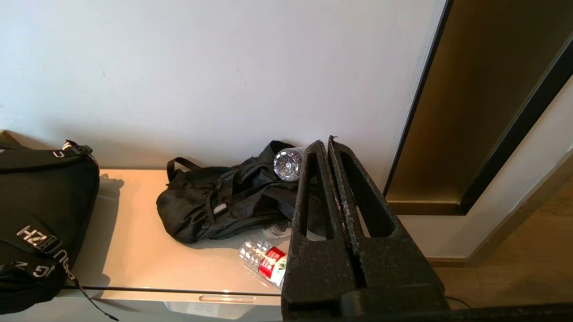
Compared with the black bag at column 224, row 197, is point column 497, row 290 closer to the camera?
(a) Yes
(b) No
(b) No
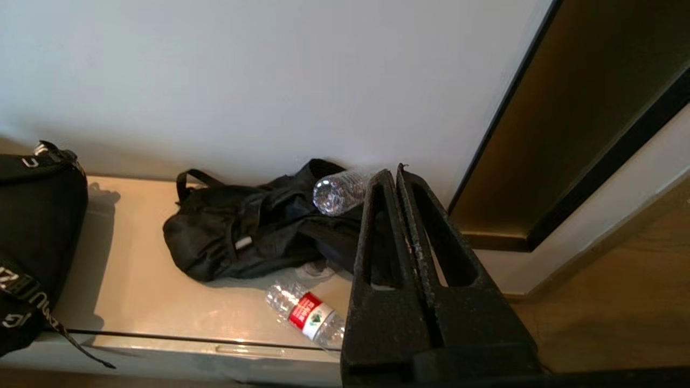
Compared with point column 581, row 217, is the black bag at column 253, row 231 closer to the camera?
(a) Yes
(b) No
(a) Yes
